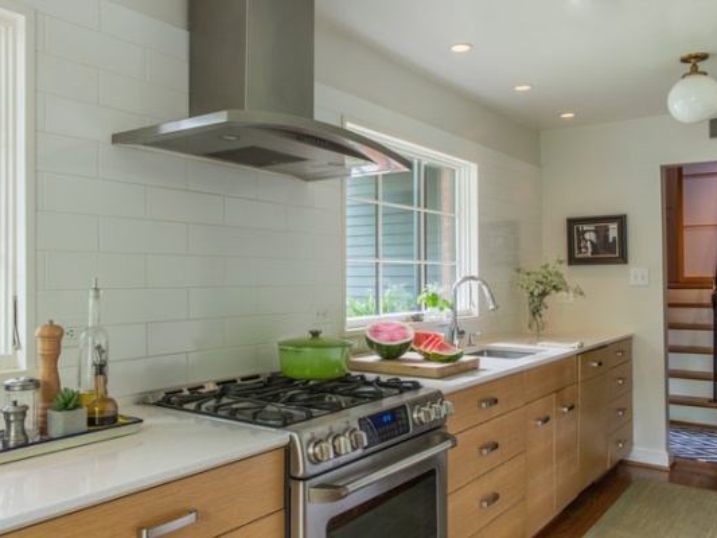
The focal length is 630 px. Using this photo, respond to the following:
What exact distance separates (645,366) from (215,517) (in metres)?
3.60

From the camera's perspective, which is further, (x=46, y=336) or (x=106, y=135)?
(x=106, y=135)

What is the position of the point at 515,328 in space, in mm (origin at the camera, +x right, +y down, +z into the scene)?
(1050, 399, 4237)

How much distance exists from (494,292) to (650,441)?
1.45 meters

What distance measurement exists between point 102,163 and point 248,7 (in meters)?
0.63

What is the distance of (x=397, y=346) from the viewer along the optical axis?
2506mm

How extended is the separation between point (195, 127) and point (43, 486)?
934mm

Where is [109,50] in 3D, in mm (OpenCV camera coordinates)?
(-718, -631, 1821)

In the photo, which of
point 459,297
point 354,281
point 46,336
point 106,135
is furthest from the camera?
point 459,297

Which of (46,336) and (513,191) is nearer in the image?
(46,336)

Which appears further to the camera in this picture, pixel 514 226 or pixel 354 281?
pixel 514 226

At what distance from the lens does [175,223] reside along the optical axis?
200 cm

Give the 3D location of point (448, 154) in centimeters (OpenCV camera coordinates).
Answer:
(49, -63, 346)

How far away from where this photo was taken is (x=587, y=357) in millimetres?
3387

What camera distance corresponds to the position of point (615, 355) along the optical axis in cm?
386

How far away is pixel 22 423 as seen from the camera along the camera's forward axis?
134 cm

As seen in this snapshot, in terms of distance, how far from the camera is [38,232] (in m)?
1.63

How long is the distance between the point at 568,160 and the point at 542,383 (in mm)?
2188

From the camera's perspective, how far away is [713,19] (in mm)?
2608

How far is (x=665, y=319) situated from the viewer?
414 centimetres

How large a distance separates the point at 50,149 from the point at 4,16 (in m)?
0.34

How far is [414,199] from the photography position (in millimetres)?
3460

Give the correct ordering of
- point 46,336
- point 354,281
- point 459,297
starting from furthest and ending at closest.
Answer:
1. point 459,297
2. point 354,281
3. point 46,336
